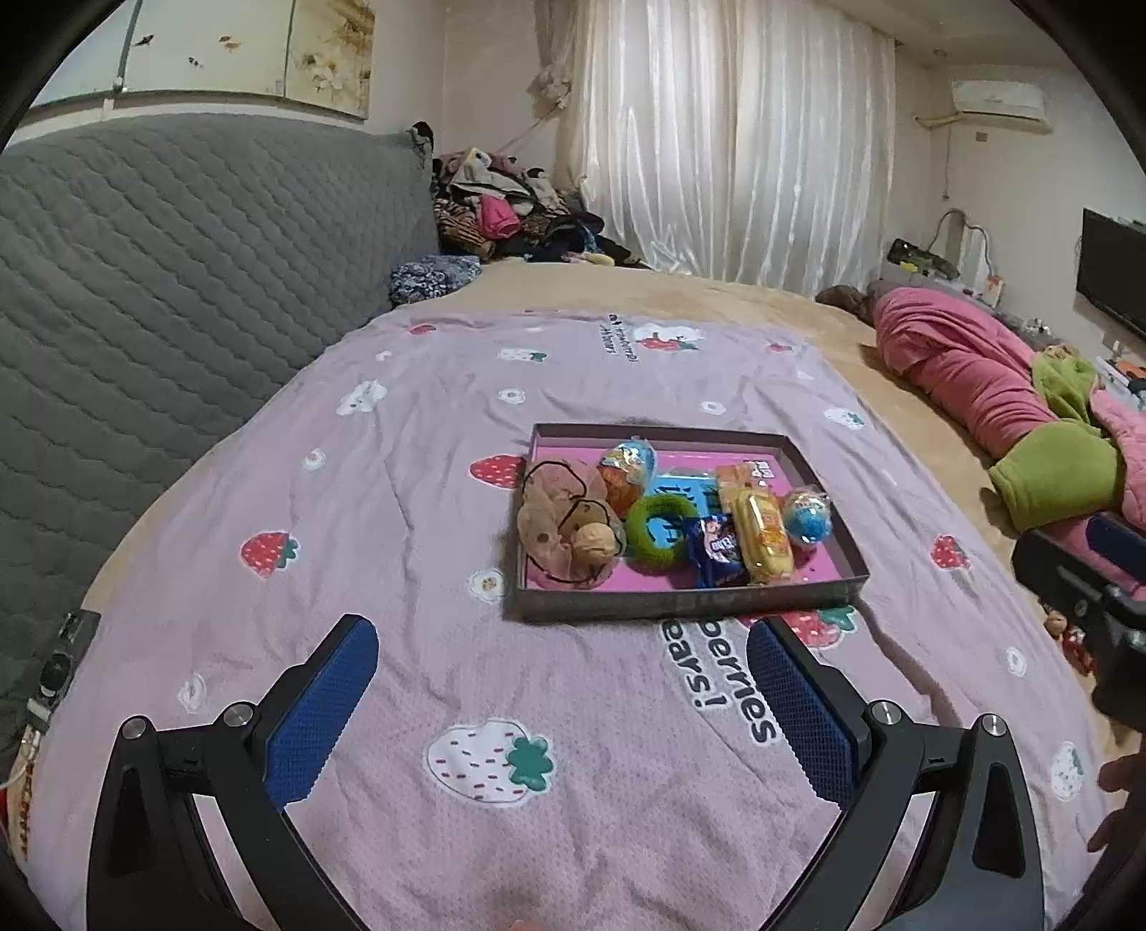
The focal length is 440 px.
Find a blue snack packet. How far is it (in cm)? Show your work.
Location: (714, 551)
Endpoints: (705, 516), (723, 586)
Apparent size = sqrt((723 - 705)**2 + (586 - 516)**2) = 72 px
True size ~ 5.9 cm
Depth = focal length * true size / apparent size = 440 * 5.9 / 72 = 36.1 cm
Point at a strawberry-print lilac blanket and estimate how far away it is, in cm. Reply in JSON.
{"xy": [559, 774], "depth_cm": 22.5}
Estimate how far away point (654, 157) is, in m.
1.92
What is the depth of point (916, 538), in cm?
39.0
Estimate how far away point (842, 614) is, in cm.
32.4
